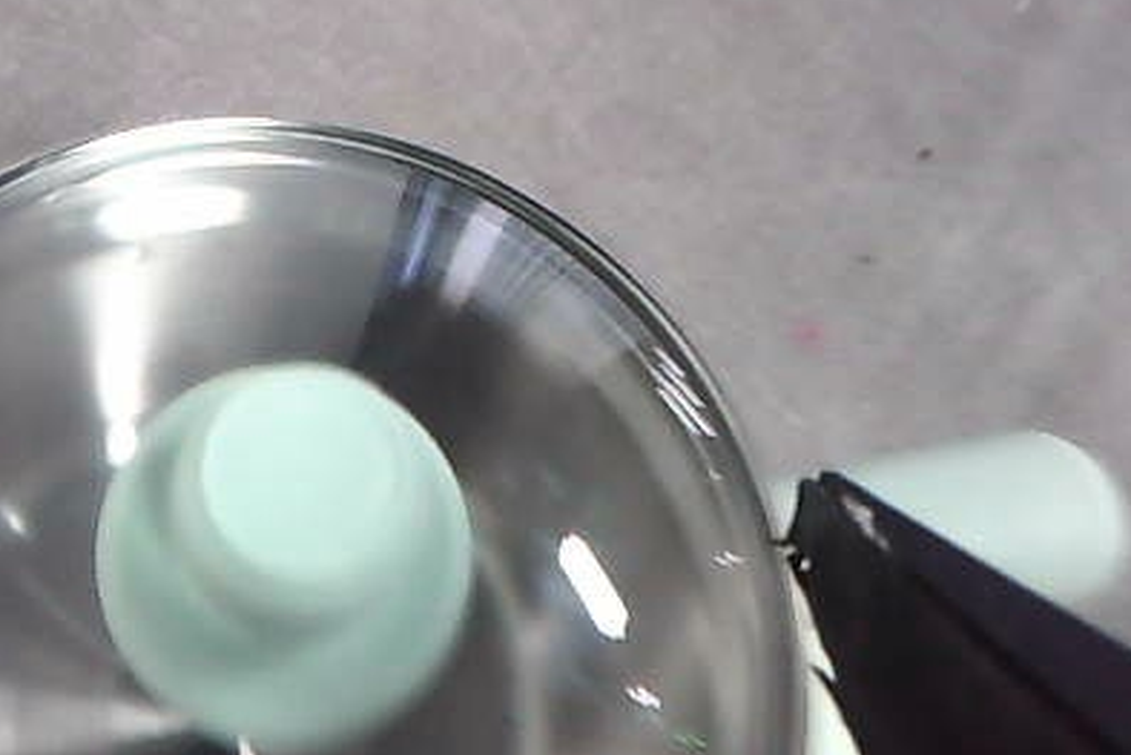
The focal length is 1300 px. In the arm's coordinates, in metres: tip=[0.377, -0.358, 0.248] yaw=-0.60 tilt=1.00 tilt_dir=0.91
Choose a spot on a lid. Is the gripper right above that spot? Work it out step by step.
Lid: pixel (236, 509)
Where the gripper would land: (359, 683)
Error right in the image ~ -0.015 m
Error up in the image ~ 0.014 m
Image right, in the arm's axes = (cos(yaw), sin(yaw)) = (cos(-0.60), sin(-0.60)) = (0.825, -0.565)
Image up, in the arm's axes = (-sin(yaw), cos(yaw)) = (0.565, 0.825)
Move = error right * image right + error up * image up = -0.015 * (0.825, -0.565) + 0.014 * (0.565, 0.825) = (-0.004, 0.020) m
Goal = tip + move = (0.377, -0.358) + (-0.004, 0.020) = (0.373, -0.338) m
Distance to move = sqrt((-0.004)**2 + 0.020**2) = 0.02040 m
Lined up (within 0.02 m)? 0.02040 >= 0.02, so no
